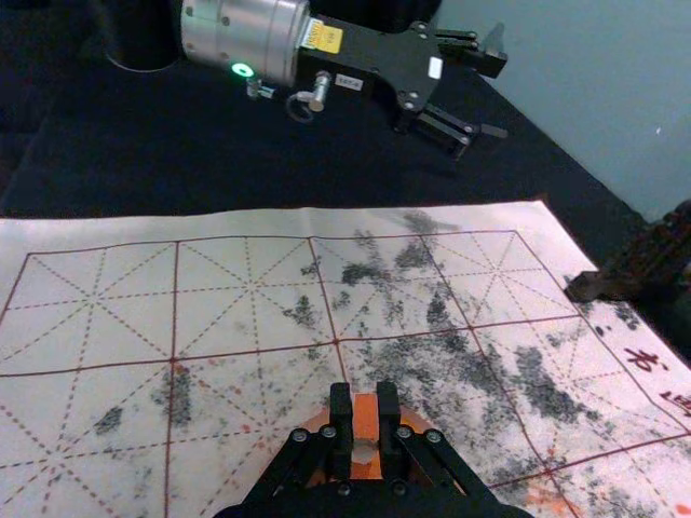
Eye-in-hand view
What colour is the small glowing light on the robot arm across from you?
Green
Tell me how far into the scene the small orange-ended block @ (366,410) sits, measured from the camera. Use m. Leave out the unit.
0.148
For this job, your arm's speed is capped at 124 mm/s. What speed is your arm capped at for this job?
My arm's speed is capped at 124 mm/s.
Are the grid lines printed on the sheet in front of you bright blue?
No, they're dark red.
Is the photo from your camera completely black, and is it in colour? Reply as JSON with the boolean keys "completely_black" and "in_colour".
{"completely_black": false, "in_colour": true}
